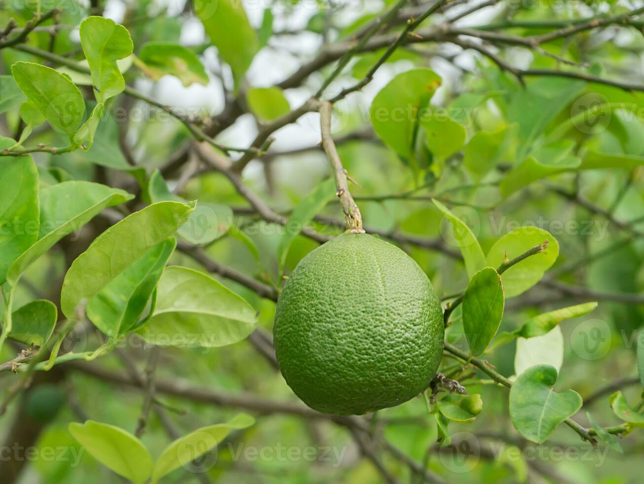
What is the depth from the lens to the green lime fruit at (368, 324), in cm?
52.6
